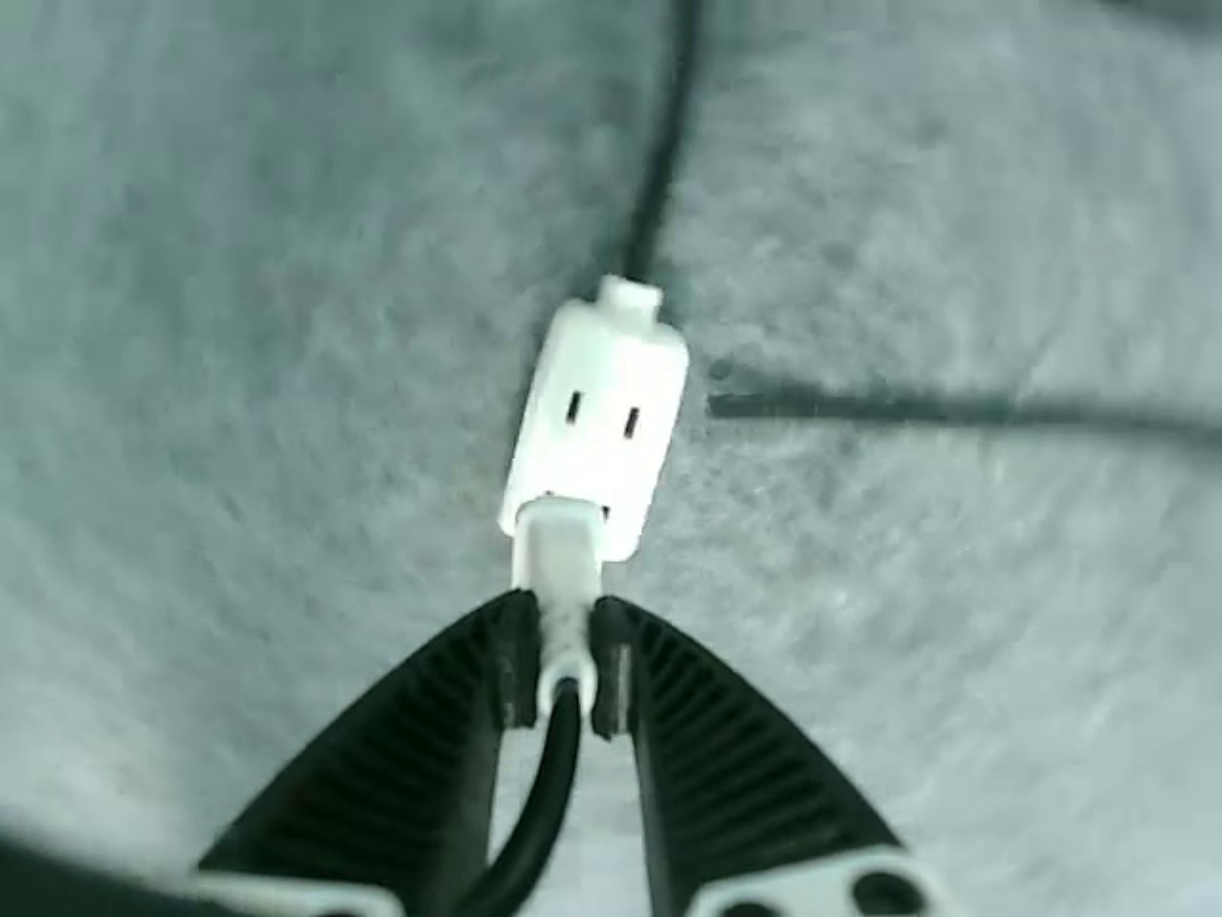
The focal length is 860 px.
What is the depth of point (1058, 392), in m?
0.192
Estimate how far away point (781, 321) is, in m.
0.183
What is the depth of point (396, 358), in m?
0.182
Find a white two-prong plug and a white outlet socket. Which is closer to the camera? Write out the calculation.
White two-prong plug: pixel (562, 551), depth ≈ 14.5 cm
White outlet socket: pixel (594, 405), depth ≈ 17.1 cm
Compare the depths: 14.5 < 17.1
Closer: white two-prong plug
